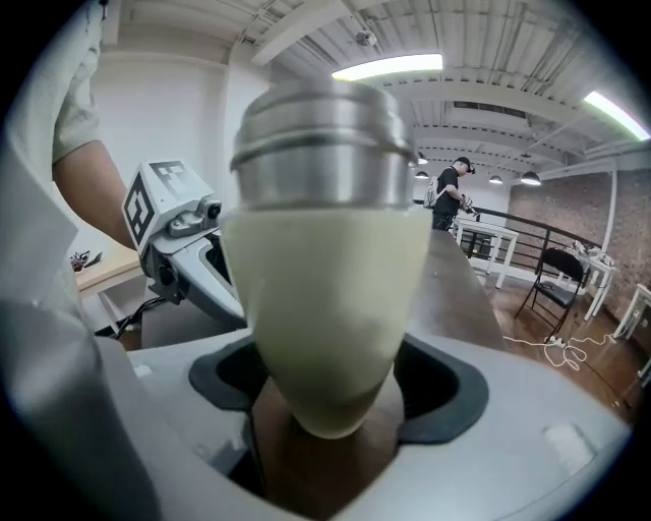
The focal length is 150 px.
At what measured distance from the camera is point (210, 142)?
1.094m

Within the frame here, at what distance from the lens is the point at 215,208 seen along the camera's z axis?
0.148m

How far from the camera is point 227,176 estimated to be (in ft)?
3.927
